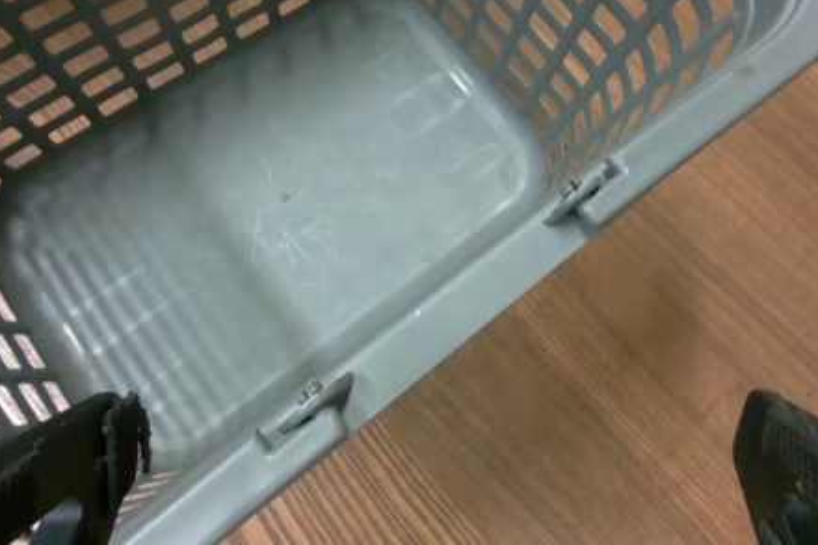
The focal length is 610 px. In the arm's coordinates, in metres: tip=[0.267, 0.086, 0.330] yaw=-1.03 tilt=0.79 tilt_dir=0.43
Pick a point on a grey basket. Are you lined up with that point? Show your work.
Grey basket: at (289, 207)
Spot straight below the gripper: (377, 420)
Offset right in the picture ≈ -0.069 m
Offset up in the picture ≈ 0.143 m
Picture right, in the arm's axes = (cos(yaw), sin(yaw)) = (cos(-1.03), sin(-1.03)) = (0.515, -0.857)
Picture up, in the arm's axes = (-sin(yaw), cos(yaw)) = (0.857, 0.515)
Move = offset right × picture right + offset up × picture up = -0.069 × (0.515, -0.857) + 0.143 × (0.857, 0.515) = (0.087, 0.133) m
New position = tip + move = (0.267, 0.086) + (0.087, 0.133) = (0.354, 0.219) m
Distance to move = √(0.087² + 0.133²) = 0.159 m
Lined up (within 0.02 m)? 0.159 ≥ 0.02, so no
